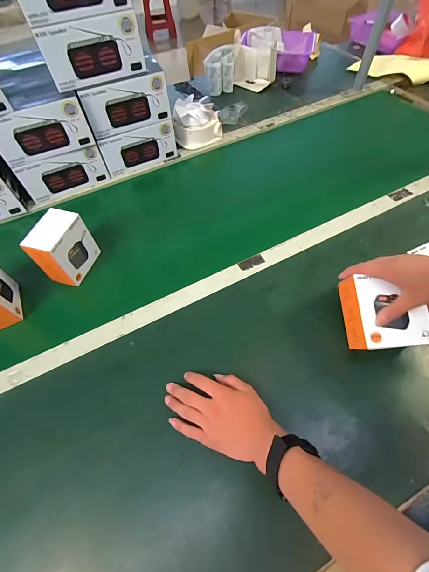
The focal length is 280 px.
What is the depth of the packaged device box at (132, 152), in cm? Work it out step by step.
Edge pixels: (103, 161), (175, 137)
True size ≈ 20.0 cm
Size in the image = √((175 - 103)² + (161 - 137)²) = 76 px
Distance = focal length × true size / size in the image = 280 × 20.0 / 76 = 73.7 cm
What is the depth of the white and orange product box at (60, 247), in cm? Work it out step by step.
Edge pixels: (35, 224), (90, 270)
True size ≈ 14.0 cm
Size in the image = √((90 - 35)² + (270 - 224)²) = 72 px
Distance = focal length × true size / size in the image = 280 × 14.0 / 72 = 54.4 cm
